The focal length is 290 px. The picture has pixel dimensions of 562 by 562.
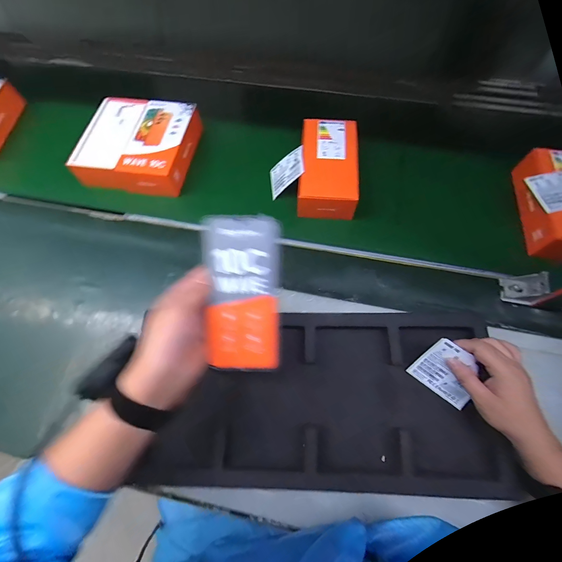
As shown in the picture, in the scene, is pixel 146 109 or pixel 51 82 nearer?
pixel 146 109

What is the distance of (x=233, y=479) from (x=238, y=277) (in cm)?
25.2

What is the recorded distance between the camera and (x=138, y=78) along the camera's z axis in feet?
4.868

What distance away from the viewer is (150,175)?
50.3 cm

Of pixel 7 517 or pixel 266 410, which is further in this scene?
pixel 266 410

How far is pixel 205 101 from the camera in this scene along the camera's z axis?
64.60 inches

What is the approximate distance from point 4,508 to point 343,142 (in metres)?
0.631

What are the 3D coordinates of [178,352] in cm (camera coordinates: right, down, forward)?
(-9.6, 6.7, 27.0)

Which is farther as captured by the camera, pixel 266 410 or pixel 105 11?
pixel 105 11

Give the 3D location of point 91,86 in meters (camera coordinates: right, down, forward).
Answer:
(-0.955, -0.984, 1.452)

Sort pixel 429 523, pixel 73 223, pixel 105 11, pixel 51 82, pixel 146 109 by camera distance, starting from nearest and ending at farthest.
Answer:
pixel 429 523 → pixel 73 223 → pixel 146 109 → pixel 105 11 → pixel 51 82

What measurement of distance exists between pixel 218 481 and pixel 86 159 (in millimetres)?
567

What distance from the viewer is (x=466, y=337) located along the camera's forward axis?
394 mm

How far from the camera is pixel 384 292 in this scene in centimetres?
45.7

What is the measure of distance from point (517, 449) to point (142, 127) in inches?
30.24

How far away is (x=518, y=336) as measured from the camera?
0.408 m

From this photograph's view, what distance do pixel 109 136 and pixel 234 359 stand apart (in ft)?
1.661

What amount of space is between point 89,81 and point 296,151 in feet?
5.054

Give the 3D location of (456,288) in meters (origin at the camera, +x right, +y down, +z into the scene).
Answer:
(0.269, 0.012, 0.442)

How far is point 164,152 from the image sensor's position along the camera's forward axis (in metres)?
0.520

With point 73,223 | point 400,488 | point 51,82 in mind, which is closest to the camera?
point 400,488

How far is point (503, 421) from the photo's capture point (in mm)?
335

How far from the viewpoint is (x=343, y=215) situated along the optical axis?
0.502 m
